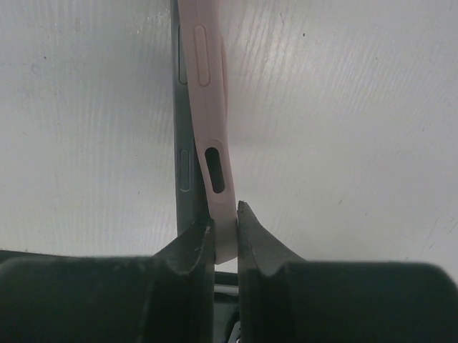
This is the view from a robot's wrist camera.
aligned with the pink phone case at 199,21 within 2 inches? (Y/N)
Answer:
N
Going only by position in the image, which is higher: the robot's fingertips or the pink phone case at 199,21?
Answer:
the pink phone case at 199,21
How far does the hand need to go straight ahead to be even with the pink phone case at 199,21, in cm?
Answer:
1.2 centimetres
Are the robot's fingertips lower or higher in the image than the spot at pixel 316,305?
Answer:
higher
